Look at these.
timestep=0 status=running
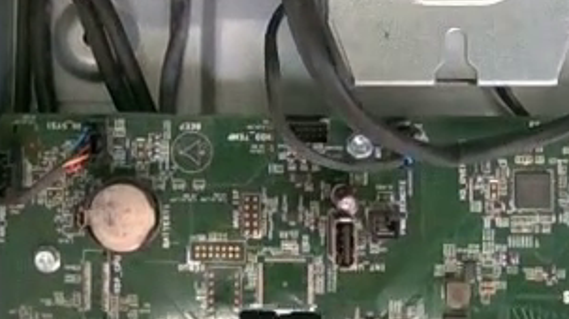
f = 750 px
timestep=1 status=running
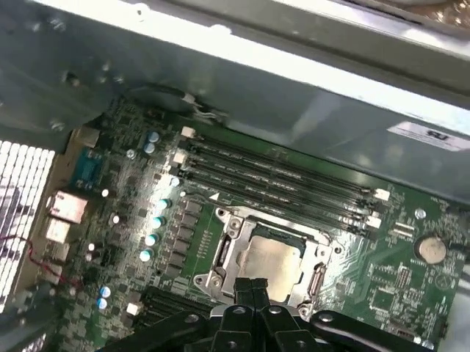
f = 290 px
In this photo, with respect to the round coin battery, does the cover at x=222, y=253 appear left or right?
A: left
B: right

A

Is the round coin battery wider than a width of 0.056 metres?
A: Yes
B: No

B

